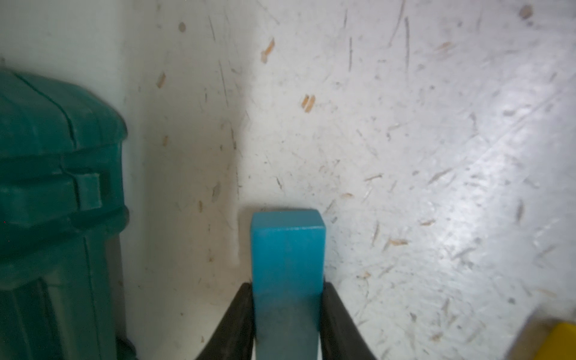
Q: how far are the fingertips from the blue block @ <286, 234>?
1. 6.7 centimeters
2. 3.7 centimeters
2. 3.7 centimeters
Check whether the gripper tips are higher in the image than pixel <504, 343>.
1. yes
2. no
1. yes
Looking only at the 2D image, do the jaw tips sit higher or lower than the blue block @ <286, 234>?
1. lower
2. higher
1. lower
